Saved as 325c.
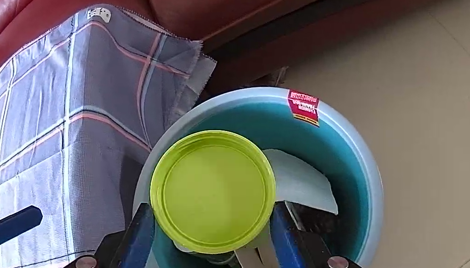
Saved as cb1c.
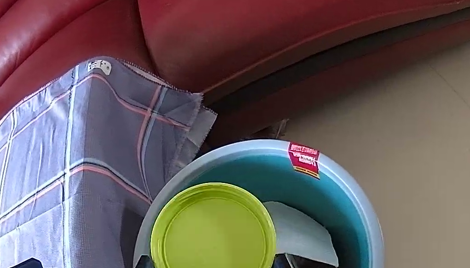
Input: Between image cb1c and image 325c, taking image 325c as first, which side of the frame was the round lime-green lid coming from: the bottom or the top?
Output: the top
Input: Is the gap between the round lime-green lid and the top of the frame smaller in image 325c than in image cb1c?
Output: yes
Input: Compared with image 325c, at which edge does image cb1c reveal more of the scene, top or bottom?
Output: top
